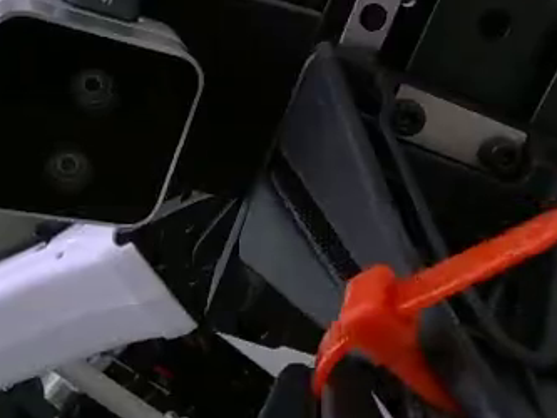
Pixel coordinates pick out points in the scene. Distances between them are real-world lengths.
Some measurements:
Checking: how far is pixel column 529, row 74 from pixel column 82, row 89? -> Roughly 9.1 centimetres.
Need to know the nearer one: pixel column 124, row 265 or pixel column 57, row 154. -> pixel column 57, row 154
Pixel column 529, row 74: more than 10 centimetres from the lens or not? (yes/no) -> Yes.
